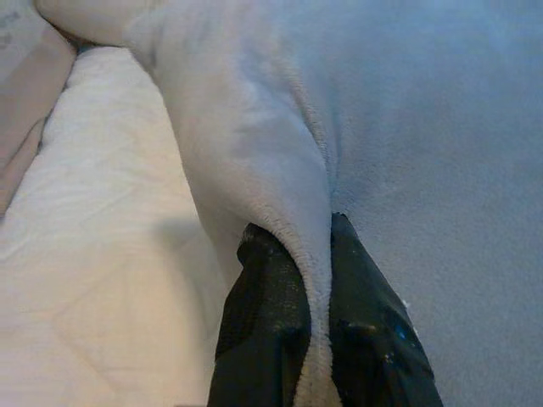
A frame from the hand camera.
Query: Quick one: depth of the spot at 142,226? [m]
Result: The spot at 142,226 sits about 0.383 m away.
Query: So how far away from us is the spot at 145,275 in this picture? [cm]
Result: I'd estimate 32.5 cm.
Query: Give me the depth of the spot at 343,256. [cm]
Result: It's 7.1 cm away.
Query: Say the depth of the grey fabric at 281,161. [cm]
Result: Maybe 7.6 cm.
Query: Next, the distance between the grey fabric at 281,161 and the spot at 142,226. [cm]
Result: It comes to 34.3 cm.
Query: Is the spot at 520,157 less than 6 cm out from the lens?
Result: No
